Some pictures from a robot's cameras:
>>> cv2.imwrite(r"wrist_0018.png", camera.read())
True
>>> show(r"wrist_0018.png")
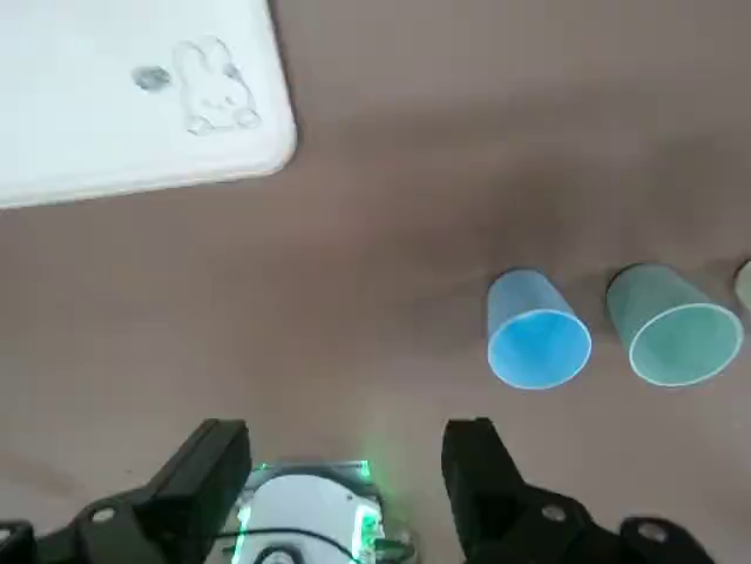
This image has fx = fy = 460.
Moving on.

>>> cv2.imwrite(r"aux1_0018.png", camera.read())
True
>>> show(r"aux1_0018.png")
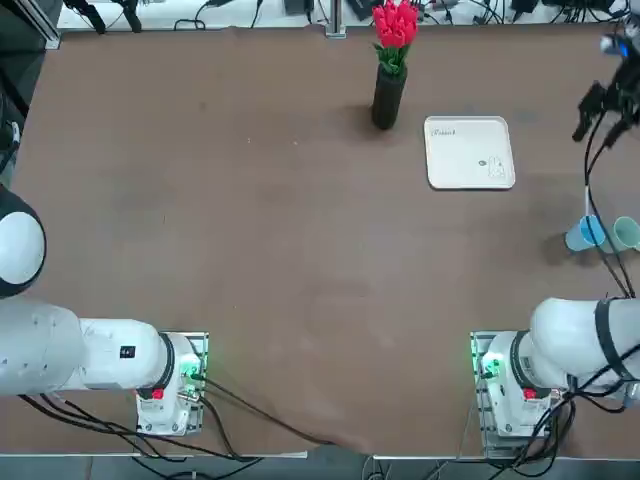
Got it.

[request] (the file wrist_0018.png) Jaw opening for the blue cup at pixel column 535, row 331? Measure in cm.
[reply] 7.3 cm
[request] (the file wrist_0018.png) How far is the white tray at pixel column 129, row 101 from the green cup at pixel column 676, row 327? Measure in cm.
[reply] 47.7 cm
